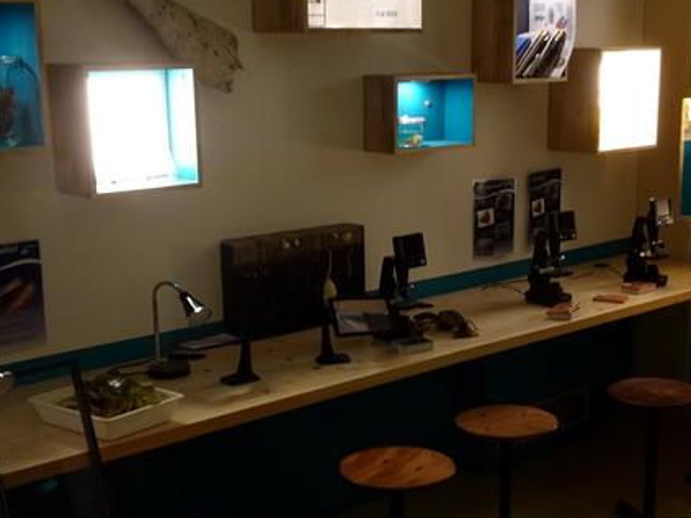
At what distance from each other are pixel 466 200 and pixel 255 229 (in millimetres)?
1229

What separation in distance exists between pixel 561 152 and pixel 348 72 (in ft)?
4.87

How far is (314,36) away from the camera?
468 centimetres

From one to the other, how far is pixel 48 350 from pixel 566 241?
9.13ft

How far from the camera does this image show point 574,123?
18.7ft

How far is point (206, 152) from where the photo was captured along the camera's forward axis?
4488mm

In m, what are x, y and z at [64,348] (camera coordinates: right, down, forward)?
(-0.96, 0.31, 4.19)

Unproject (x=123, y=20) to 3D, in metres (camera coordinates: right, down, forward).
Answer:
(-0.75, -0.81, 4.19)

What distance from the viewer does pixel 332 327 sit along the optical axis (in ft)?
15.1

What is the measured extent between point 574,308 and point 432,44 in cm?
130

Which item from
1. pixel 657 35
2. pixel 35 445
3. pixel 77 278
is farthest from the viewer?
pixel 657 35

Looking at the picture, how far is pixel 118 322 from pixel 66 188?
1.76 ft

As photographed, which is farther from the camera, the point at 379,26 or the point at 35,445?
the point at 379,26

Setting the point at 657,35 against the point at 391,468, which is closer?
the point at 391,468

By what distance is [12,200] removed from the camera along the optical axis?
4.01m

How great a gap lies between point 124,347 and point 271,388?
0.66 meters

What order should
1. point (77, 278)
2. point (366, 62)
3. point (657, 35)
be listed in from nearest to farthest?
point (77, 278), point (366, 62), point (657, 35)

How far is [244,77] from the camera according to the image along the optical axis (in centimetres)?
456

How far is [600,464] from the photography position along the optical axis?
580cm

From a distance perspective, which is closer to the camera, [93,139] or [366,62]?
[93,139]

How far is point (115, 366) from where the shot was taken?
4245 millimetres

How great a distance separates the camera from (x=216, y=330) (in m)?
4.63

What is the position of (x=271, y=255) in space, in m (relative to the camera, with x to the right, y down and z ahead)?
(-0.28, -0.01, 4.67)
